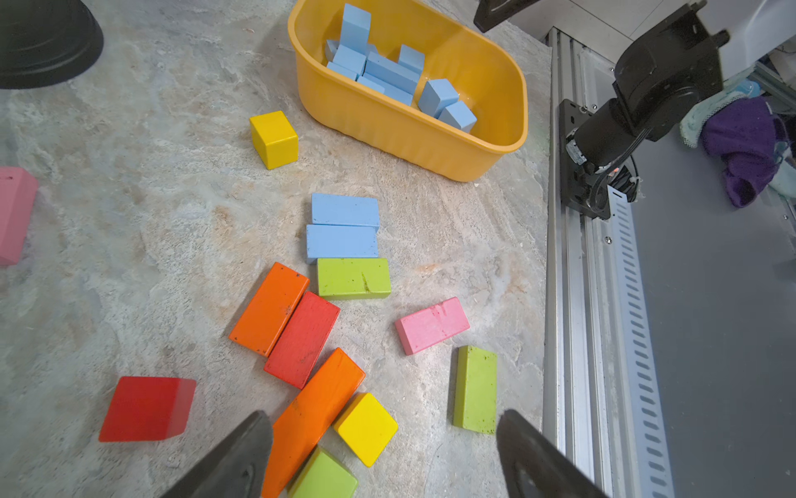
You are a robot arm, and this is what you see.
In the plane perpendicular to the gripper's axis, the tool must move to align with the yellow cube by thirteen millimetres to the left and seventy-nine millimetres down.
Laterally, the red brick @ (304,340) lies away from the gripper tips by fifty-eight millimetres to the left.
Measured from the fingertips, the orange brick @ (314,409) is one hundred six millimetres away.
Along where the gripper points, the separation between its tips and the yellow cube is forty-eight millimetres.
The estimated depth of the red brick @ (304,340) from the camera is one hundred ninety-two millimetres.
